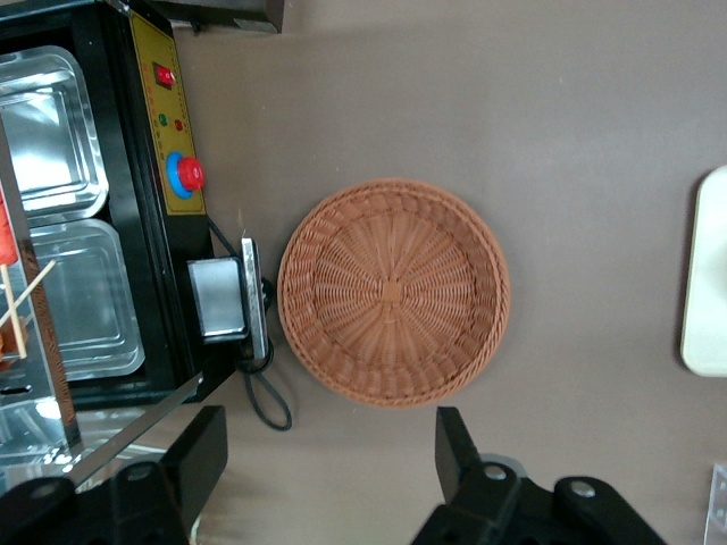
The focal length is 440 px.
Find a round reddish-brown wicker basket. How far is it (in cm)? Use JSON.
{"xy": [394, 283], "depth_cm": 58.7}
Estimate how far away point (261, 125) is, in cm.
59.1
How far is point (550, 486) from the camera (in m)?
0.626
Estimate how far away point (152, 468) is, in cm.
11.1
